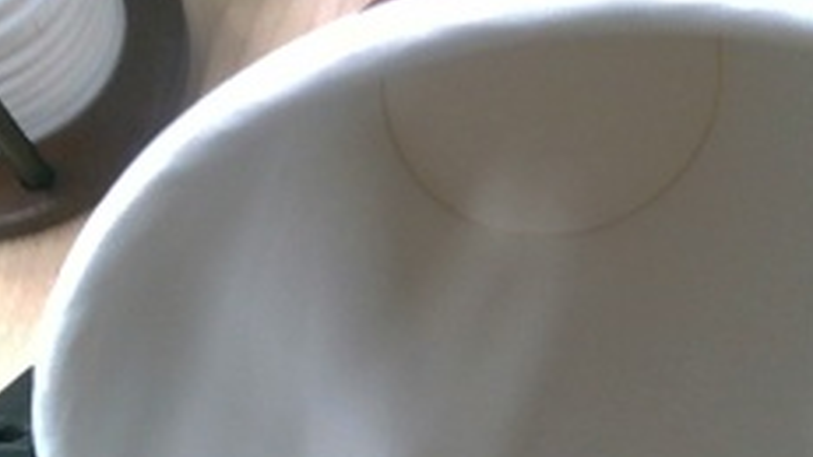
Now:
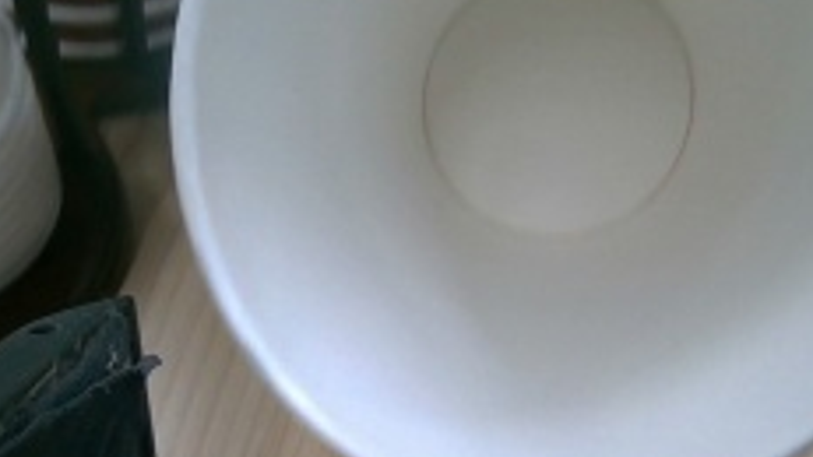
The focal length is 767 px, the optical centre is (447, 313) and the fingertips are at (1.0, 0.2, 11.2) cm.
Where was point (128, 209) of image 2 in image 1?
[191, 26]
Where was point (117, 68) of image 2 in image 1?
out of view
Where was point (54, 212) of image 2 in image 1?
[120, 26]
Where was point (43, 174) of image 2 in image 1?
out of view
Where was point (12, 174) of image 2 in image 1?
out of view
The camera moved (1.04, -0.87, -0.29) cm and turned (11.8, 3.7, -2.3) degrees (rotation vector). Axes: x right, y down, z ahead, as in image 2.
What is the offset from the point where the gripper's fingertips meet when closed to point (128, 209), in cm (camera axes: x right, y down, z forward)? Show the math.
Same point in image 1: (191, 26)
Lens distortion: small
Without the rotation = (191, 26) rotated by (-11.8, -3.7, 2.3) degrees = (159, 181)
Disparity in x = 159 − 128 = 31 px
Pixels from centre = 159 − 447 = -288 px
Depth = (focal length × move right − pixels from centre × move ahead) / disparity = (767 × 1.04 − (-288) × (-0.29)) / 31 = (797.68 − 83.52) / 31 = 714.16 / 31 = 23.0 cm
Right of the camera = (x − centre x) × depth / focal length = (128 − 447) × 23.0 / 767 = -9.6 cm
Down from the camera = (y − centre y) × depth / focal length = (209 − 313) × 23.0 / 767 = -3.1 cm
From the fingertips = (right, down, depth) − fingertips = (-9.6, -3.1, 23.0) − (1.0, 0.2, 11.2) = (-10.6, -3.3, 11.8) cm
Is that point where the fingertips would close? no
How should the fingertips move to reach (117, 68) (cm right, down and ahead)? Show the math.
Same point in image 1: out of view, so can't triangulate
Depth by eye ≈ 23.1 cm
Right of the camera = (x − centre x) × depth / focal length = (117 − 447) × 23.1 / 767 = -9.9 cm
Down from the camera = (y − centre y) × depth / focal length = (68 − 313) × 23.1 / 767 = -7.4 cm
From the fingertips = (right, down, depth) − fingertips = (-9.9, -7.4, 23.1) − (1.0, 0.2, 11.2) = (-10.9, -7.6, 11.9) cm
Is that point where the fingertips would close? no
